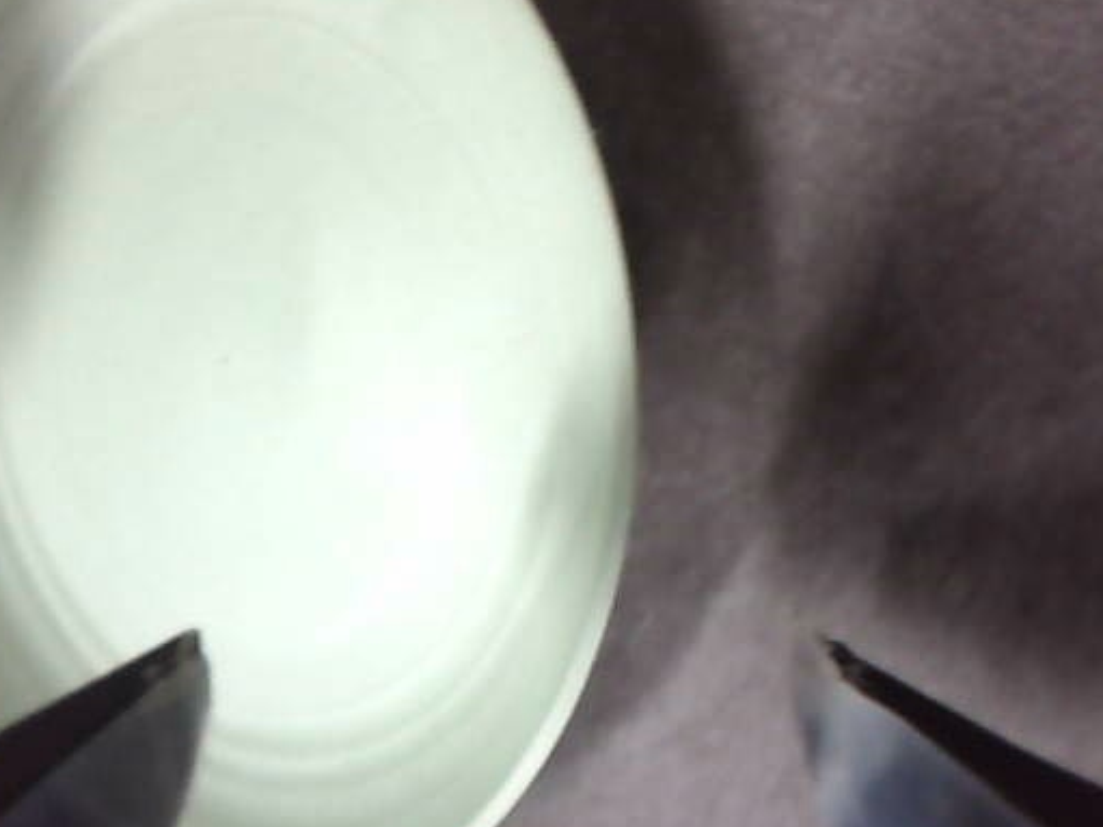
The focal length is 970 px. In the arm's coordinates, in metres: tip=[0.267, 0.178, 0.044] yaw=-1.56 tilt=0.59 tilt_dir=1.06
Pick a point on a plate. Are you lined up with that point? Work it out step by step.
Plate: at (236, 324)
Where the gripper would land: (565, 626)
Gap right in the image ≈ -0.077 m
Gap up in the image ≈ 0.048 m
Image right, in the arm's axes = (cos(yaw), sin(yaw)) = (cos(-1.56), sin(-1.56)) = (0.011, -1.000)
Image up, in the arm's axes = (-sin(yaw), cos(yaw)) = (1.000, 0.011)
Move = gap right × image right + gap up × image up = -0.077 × (0.011, -1.000) + 0.048 × (1.000, 0.011) = (0.047, 0.078) m
Goal = tip + move = (0.267, 0.178) + (0.047, 0.078) = (0.314, 0.256) m
Distance to move = √(0.047² + 0.078²) = 0.091 m
Lined up (within 0.02 m)? 0.091 ≥ 0.02, so no
